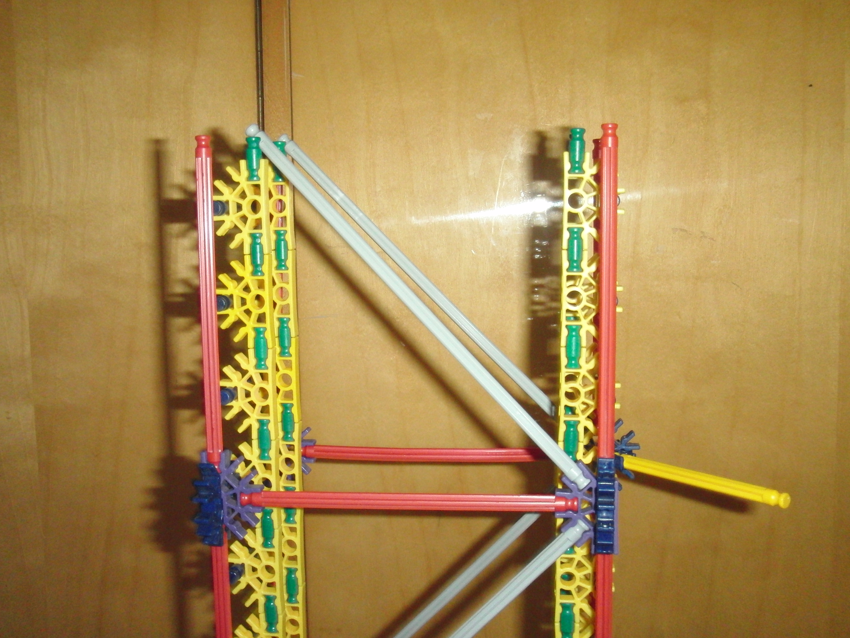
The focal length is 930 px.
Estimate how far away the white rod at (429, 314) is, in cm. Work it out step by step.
Edge pixels: (249, 127), (586, 488)
Physical size ≈ 19.1 cm
Size in pixels = √((586 − 249)² + (488 − 127)²) = 494 px
Depth = focal length × physical size / size in pixels = 930 × 19.1 / 494 = 36.0 cm
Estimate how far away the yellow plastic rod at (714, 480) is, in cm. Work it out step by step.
Edge pixels: (623, 461), (790, 501)
Physical size ≈ 7.0 cm
Size in pixels = √((790 − 623)² + (501 − 461)²) = 172 px
Depth = focal length × physical size / size in pixels = 930 × 7.0 / 172 = 37.8 cm
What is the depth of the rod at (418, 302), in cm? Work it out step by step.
Edge pixels: (248, 127), (586, 487)
Physical size ≈ 19.1 cm
Size in pixels = √((586 − 248)² + (487 − 127)²) = 494 px
Depth = focal length × physical size / size in pixels = 930 × 19.1 / 494 = 36.0 cm
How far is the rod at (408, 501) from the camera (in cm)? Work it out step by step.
Edge pixels: (240, 499), (576, 504)
Physical size ≈ 12.7 cm
Size in pixels = √((576 − 240)² + (504 − 499)²) = 336 px
Depth = focal length × physical size / size in pixels = 930 × 12.7 / 336 = 35.2 cm
